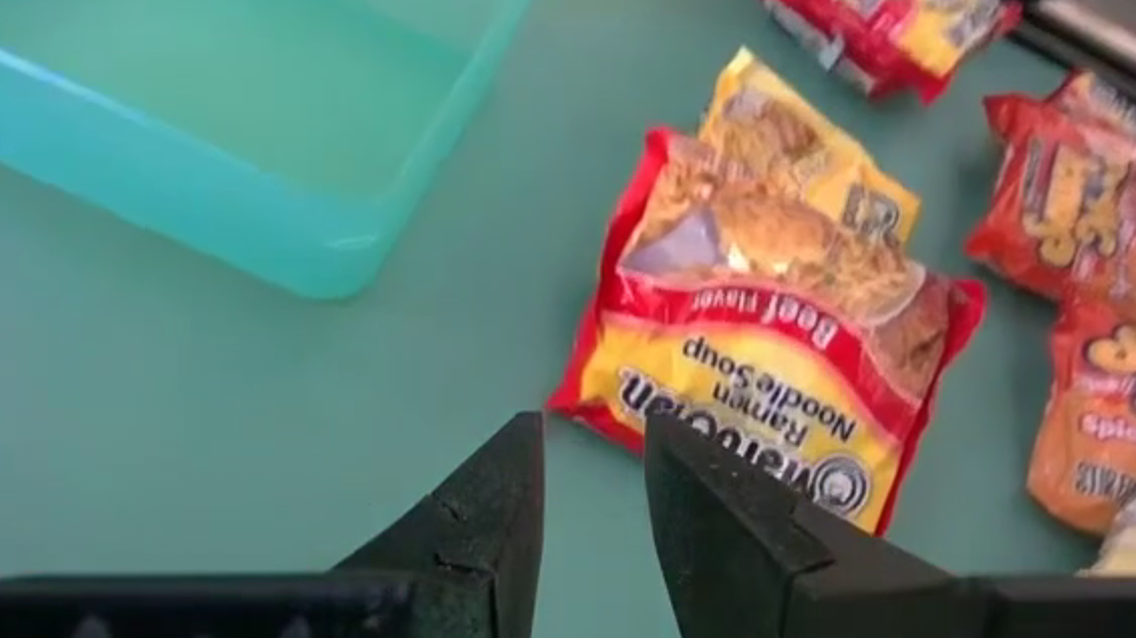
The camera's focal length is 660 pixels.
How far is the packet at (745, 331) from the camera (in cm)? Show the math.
True size ≈ 12.9 cm
Endpoints: (600, 266), (927, 414)
Apparent size = √((927 − 600)² + (414 − 266)²) = 359 px
Depth = focal length × true size / apparent size = 660 × 12.9 / 359 = 23.7 cm
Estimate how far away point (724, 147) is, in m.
0.284
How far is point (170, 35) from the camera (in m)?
0.270
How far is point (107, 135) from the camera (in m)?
0.184
